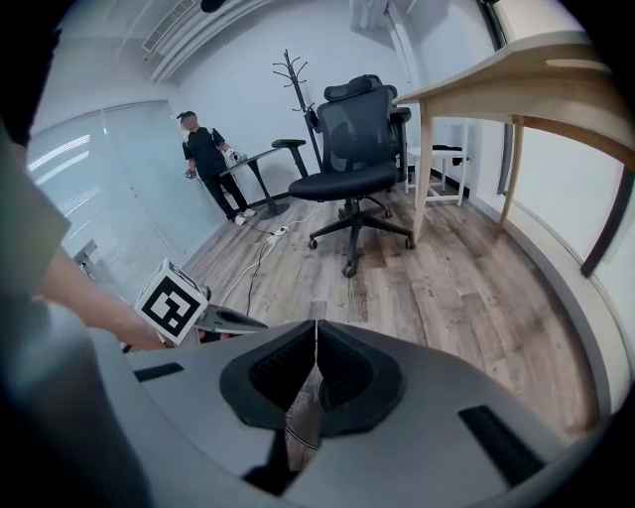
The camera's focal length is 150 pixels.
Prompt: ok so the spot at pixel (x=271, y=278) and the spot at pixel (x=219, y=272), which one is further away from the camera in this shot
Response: the spot at pixel (x=219, y=272)

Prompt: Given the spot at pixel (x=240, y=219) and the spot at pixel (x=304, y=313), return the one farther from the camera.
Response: the spot at pixel (x=240, y=219)

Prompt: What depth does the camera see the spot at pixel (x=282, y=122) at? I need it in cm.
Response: 155.9 cm

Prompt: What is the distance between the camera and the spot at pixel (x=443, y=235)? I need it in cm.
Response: 77.8 cm

